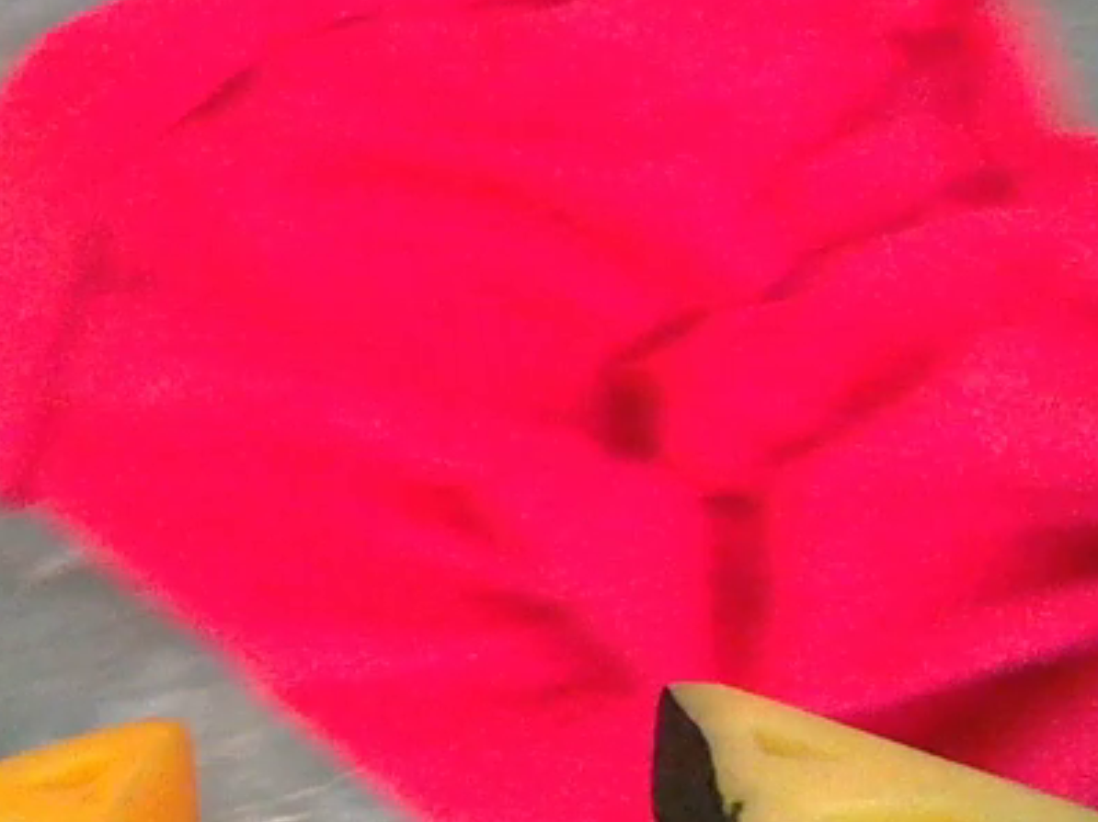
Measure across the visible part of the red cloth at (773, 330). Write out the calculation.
Real size ≈ 24.4 cm
Opposite edges: (408, 802), (1024, 9)
Size in the image = √((1024 − 408)² + (802 − 9)²) = 1004 px
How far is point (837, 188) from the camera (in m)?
0.248
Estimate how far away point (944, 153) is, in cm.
25.9
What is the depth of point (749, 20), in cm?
25.9
